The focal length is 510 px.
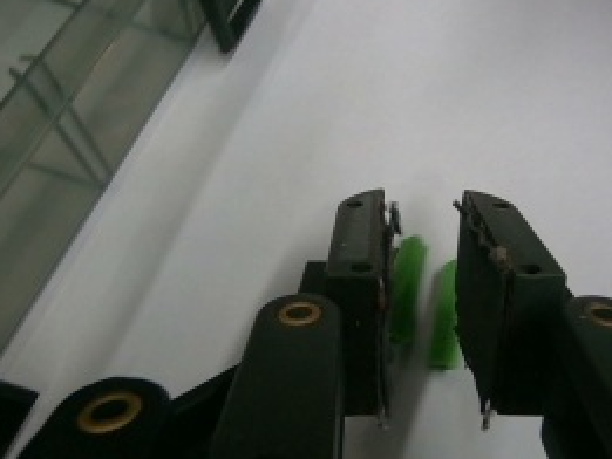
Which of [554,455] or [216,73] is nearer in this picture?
[554,455]

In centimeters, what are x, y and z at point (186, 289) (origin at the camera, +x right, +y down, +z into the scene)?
(-2.6, 1.3, 11.9)

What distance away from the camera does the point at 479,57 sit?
0.148 meters

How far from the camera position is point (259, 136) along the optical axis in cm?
13.5

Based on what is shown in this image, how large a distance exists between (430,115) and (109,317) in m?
0.095

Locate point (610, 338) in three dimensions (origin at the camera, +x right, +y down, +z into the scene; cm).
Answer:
(3.9, 1.4, 6.1)

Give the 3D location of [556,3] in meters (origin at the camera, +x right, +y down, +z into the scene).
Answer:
(0.084, -0.076, 0.158)

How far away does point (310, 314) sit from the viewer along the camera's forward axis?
71 millimetres

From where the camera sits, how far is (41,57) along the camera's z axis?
0.091 meters

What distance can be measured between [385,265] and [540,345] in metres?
0.027

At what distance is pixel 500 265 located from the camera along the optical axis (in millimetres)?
71

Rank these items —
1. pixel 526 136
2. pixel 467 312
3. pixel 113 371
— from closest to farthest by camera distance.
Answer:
pixel 467 312, pixel 113 371, pixel 526 136

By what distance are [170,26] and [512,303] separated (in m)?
0.105

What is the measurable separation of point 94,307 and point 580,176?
4.95 inches

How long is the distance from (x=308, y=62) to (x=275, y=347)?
0.334 ft

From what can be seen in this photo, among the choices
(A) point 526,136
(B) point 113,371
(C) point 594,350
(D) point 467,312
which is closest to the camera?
(C) point 594,350

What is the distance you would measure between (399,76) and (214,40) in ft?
0.175

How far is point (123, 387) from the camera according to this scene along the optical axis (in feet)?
0.211

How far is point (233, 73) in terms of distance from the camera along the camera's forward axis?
0.143 metres

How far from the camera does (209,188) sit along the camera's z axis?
0.423 feet

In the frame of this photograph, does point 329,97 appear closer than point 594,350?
No

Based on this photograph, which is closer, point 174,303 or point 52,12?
point 174,303

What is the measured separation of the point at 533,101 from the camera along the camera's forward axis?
14.2cm
